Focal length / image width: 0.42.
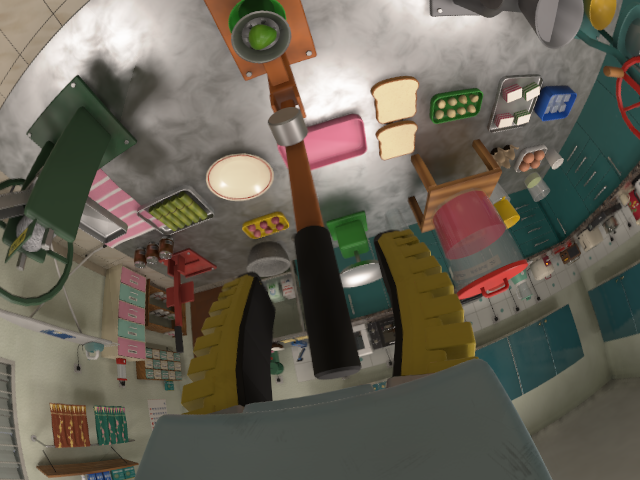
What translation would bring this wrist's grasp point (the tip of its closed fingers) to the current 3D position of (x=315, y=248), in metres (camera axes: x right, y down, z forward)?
(-0.003, -0.016, 0.017)

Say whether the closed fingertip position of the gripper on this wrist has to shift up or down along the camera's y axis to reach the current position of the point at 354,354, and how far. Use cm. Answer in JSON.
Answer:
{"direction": "down", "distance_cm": 3.4}

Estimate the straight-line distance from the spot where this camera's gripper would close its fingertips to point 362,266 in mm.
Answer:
743

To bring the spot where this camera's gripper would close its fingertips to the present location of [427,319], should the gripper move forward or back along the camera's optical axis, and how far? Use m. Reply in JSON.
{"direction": "back", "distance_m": 0.068}

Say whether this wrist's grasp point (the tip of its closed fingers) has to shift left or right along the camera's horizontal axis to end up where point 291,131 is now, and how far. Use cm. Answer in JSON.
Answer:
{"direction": "left", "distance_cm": 2.6}

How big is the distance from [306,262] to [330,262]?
1.4 centimetres

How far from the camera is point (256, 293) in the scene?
0.128m

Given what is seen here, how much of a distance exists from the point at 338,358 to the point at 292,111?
206 millimetres

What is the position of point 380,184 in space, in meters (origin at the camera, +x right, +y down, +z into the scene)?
(0.186, -0.171, 0.804)

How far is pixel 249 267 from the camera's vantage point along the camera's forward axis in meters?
0.936

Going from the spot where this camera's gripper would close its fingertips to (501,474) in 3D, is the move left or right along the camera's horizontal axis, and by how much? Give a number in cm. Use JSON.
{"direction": "right", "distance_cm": 2.5}

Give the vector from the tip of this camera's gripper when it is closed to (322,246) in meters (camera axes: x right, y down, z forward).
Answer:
(0.001, -0.017, 0.019)

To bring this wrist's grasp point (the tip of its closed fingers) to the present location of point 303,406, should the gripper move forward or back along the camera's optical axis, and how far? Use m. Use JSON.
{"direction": "back", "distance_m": 0.092}

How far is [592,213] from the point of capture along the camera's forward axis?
1404mm

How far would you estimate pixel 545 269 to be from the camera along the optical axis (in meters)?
1.962

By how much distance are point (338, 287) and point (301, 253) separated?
31 mm

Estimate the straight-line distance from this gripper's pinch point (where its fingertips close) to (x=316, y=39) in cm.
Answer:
44.7

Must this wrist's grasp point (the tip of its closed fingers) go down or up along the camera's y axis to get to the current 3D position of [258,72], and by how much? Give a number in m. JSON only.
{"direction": "up", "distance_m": 0.321}

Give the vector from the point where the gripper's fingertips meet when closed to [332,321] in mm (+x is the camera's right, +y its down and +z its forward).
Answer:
(5, 19, -11)

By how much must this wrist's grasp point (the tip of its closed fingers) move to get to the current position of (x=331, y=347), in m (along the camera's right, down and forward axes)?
(0.005, 0.030, -0.019)
